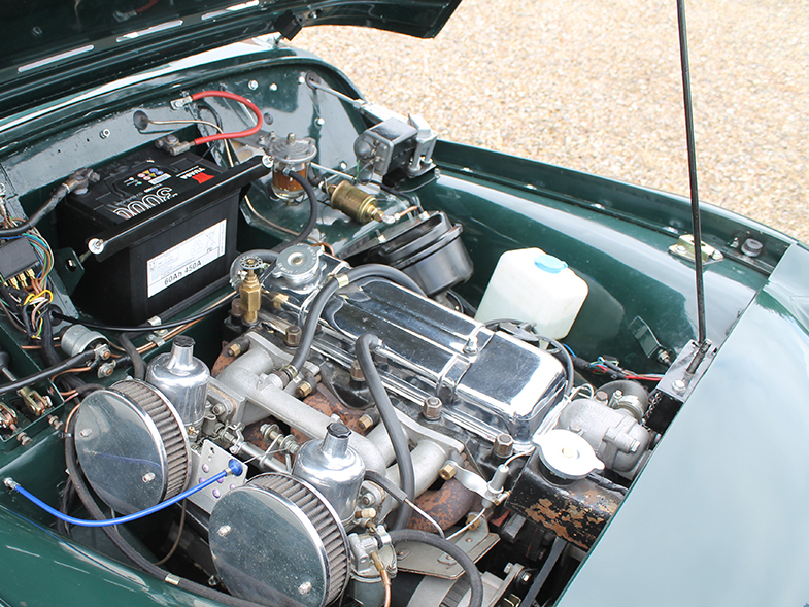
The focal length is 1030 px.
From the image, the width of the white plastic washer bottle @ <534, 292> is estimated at 12.8 centimeters.
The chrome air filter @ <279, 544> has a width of 14.2 centimeters.
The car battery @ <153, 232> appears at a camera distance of 116.8 centimeters.
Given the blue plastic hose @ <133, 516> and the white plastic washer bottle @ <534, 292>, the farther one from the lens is the white plastic washer bottle.
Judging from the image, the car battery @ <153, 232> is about 27.3 centimeters long.
